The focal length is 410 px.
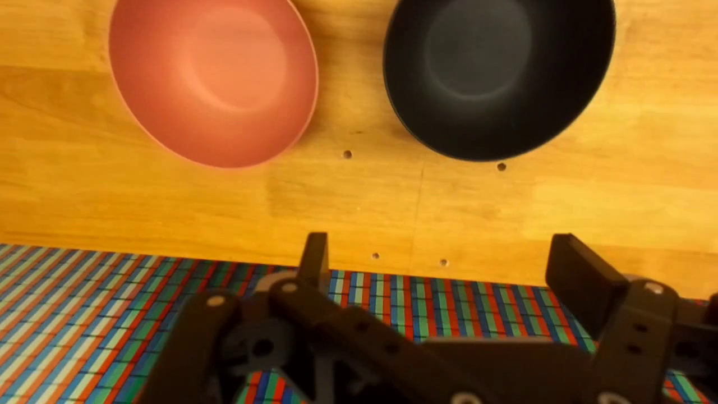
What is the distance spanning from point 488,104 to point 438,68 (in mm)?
59

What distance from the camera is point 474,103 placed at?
39.2 centimetres

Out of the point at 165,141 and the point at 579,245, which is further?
the point at 165,141

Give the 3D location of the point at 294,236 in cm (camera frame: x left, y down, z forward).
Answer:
(7.9, 3.9, 48.6)

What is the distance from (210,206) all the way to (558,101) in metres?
0.37

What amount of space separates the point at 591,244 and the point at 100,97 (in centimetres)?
55.0

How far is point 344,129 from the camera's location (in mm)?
418

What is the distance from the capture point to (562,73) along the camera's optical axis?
35.3 centimetres

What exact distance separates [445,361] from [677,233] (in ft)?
1.66

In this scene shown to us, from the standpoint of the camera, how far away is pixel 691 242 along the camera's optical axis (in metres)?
0.46

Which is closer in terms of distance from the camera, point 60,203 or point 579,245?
point 579,245

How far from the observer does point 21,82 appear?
41.1 centimetres

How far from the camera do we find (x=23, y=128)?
0.44m

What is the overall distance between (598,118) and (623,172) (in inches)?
2.74

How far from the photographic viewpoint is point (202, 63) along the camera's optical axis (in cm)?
39.2

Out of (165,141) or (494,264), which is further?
(494,264)

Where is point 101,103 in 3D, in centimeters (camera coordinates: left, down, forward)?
(26.3, -10.2, 41.8)

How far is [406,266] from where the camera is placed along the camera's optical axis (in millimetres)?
499

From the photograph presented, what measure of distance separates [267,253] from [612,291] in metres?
0.42

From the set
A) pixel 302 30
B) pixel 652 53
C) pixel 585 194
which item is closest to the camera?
pixel 302 30

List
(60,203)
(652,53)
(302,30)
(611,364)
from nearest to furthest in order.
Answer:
1. (611,364)
2. (302,30)
3. (652,53)
4. (60,203)

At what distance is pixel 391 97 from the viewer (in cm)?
33.9

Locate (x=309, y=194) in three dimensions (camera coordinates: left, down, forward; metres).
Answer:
(0.058, -0.011, 0.457)
